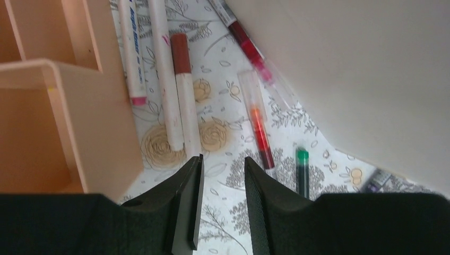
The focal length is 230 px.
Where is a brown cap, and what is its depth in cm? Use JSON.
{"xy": [179, 39], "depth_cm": 17.5}
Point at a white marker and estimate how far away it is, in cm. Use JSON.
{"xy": [135, 57], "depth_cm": 17.4}
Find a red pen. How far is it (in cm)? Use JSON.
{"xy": [247, 76], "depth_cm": 18.7}
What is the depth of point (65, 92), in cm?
10.1
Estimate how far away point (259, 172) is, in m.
0.109
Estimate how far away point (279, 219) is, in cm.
5.1
